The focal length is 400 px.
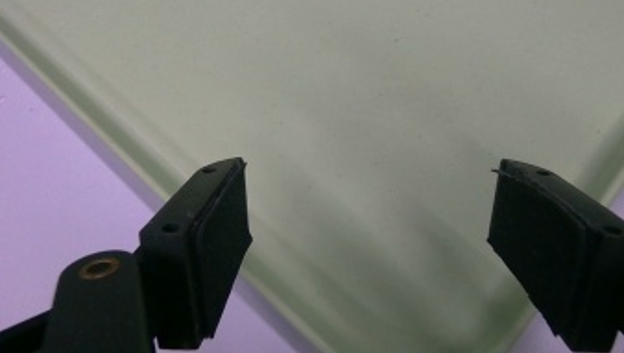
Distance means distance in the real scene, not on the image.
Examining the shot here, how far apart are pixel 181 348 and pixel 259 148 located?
0.081 m

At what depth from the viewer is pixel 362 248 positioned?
0.413 ft

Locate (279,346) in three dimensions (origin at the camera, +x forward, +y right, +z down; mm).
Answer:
(125, -10, 53)

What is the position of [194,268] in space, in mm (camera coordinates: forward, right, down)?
(70, -20, 16)

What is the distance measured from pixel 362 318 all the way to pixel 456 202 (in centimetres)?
4.6

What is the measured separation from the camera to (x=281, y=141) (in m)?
0.142

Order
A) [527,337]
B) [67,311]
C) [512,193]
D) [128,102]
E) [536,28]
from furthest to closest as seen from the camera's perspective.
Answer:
1. [128,102]
2. [536,28]
3. [527,337]
4. [512,193]
5. [67,311]

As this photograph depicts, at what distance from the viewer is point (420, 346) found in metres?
0.115

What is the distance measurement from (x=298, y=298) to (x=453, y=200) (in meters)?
0.057

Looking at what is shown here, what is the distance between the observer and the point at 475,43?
13.9 centimetres

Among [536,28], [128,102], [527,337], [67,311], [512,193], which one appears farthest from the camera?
[128,102]

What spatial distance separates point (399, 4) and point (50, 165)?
0.148m

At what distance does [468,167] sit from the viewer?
127 mm

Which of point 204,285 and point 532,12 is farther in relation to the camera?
point 532,12

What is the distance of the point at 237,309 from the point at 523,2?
14.7cm

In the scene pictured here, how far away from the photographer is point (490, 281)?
4.57 inches

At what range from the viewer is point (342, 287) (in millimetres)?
124

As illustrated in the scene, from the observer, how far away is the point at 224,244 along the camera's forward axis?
0.082m

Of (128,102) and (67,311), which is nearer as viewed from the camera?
(67,311)

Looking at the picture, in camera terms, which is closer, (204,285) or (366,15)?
(204,285)

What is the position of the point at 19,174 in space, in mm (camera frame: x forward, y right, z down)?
(161, -113, -1)

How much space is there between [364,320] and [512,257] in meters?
0.050

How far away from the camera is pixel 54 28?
178mm
